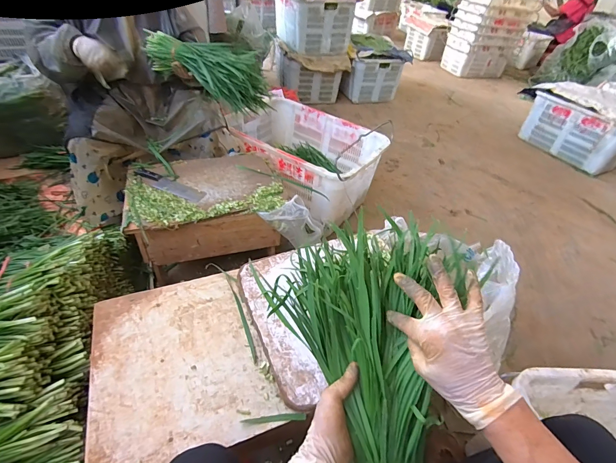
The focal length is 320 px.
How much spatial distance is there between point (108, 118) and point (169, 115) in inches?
8.69

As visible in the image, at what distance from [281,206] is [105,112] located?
2.370 feet

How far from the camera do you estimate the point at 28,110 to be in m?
1.675

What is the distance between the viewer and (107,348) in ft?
2.227

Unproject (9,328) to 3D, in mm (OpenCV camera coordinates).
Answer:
(-578, 187, 628)

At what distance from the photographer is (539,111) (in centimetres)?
231.4

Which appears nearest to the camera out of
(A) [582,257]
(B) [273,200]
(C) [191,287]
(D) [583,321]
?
(C) [191,287]

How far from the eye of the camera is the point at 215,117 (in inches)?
49.02

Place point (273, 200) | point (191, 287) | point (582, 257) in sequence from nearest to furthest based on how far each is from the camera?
1. point (191, 287)
2. point (273, 200)
3. point (582, 257)

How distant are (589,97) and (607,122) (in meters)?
0.215

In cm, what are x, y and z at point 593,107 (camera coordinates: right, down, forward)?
(176.9, -76.5, 200.7)

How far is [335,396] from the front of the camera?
1.480 ft

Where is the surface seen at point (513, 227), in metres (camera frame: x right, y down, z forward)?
(1.072, -0.022, 1.694)

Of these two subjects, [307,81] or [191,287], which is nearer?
[191,287]

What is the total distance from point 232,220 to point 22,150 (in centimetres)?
147.9

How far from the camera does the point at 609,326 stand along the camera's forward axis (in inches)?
49.75

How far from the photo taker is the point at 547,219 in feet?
5.796

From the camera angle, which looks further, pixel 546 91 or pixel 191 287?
pixel 546 91

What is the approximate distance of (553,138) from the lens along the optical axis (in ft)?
7.404

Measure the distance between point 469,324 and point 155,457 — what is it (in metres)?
0.547

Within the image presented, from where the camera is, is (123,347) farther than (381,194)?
No

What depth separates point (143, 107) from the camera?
4.258ft

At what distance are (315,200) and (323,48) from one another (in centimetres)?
158.6
